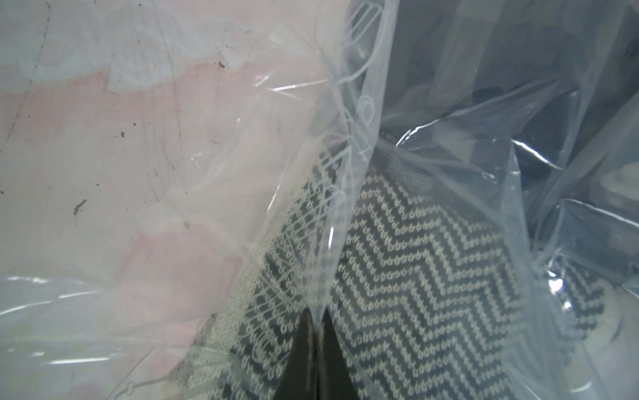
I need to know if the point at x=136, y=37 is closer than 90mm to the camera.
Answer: No.
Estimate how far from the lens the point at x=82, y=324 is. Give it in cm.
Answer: About 16.8cm.
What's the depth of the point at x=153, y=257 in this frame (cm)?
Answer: About 17.4cm.
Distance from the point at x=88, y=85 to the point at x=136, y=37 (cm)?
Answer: About 5.2cm.
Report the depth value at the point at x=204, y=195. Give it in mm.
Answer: About 179mm.
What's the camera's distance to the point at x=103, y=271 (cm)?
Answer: About 17.1cm.
